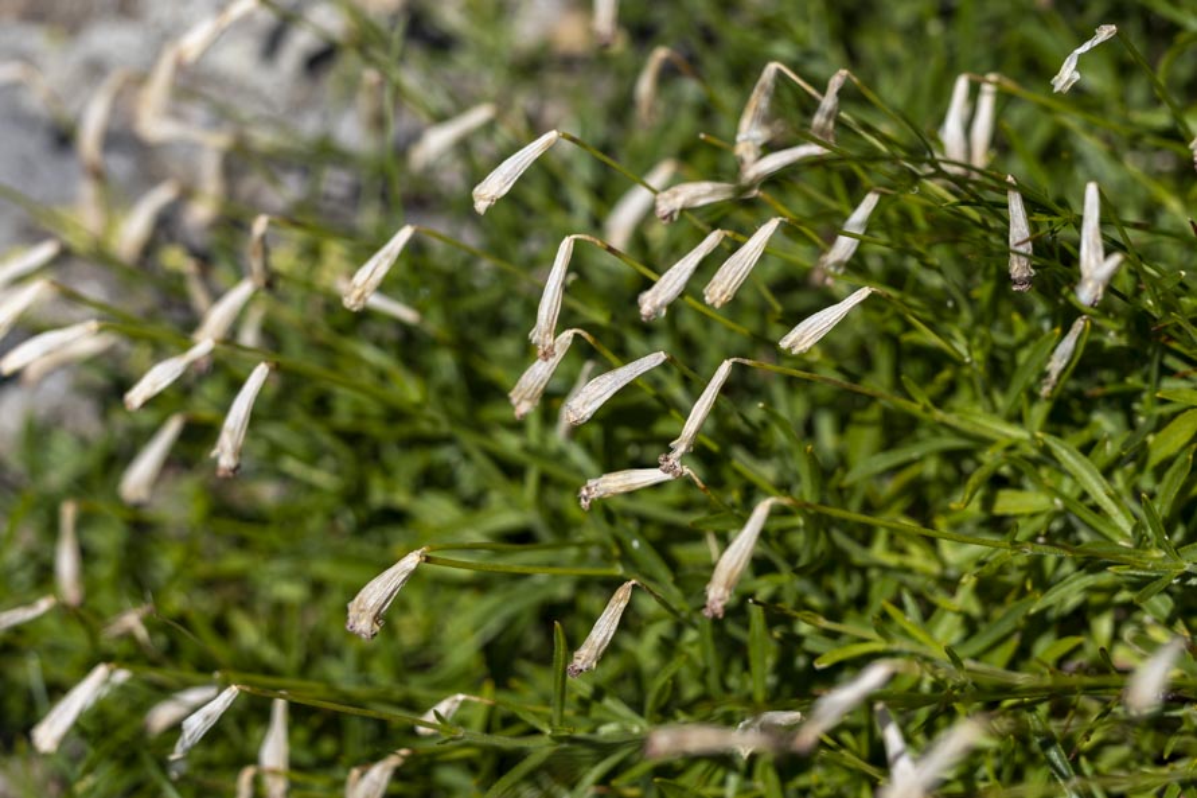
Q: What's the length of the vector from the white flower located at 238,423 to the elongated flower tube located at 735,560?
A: 8.7 centimetres
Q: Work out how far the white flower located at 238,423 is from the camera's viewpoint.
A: 26.3 centimetres
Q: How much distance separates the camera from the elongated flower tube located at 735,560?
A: 22.7 centimetres
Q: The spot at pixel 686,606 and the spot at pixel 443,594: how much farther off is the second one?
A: 6.1 centimetres
